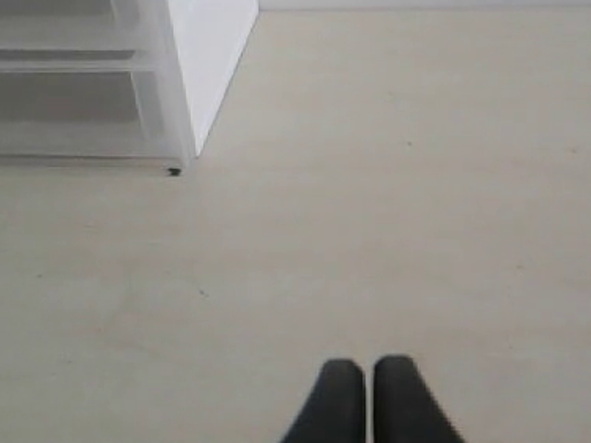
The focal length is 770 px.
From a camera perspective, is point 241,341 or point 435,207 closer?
point 241,341

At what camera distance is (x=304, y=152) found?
0.487 meters

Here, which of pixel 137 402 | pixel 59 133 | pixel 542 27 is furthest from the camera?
pixel 542 27

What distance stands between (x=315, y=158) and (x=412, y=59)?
14.9 centimetres

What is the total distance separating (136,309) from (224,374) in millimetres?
65

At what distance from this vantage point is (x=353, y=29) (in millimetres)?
629

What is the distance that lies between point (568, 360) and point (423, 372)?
0.064 meters

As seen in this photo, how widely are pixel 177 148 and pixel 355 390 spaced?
38.7cm

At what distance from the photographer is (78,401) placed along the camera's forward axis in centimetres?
34.6

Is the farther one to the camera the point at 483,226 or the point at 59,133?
the point at 59,133

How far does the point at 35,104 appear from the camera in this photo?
47.0cm

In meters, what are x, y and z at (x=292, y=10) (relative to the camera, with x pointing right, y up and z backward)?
(-0.002, 0.180, -0.664)

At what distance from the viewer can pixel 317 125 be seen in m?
0.512

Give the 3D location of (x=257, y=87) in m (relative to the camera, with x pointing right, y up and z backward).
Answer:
(-0.027, 0.096, -0.560)

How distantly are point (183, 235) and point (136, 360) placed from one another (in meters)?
0.089

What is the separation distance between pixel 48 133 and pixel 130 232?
92 mm

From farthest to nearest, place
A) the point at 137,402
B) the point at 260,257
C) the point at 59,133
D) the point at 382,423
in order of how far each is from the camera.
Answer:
the point at 59,133 > the point at 260,257 > the point at 137,402 > the point at 382,423

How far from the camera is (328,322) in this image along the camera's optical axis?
0.367m

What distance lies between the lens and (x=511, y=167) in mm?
453

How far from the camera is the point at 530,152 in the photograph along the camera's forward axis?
0.465 m

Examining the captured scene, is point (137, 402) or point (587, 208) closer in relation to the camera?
point (137, 402)

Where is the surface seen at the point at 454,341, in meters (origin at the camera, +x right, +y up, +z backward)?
(0.072, -0.054, -0.349)

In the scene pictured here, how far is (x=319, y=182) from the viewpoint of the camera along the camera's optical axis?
0.459 m
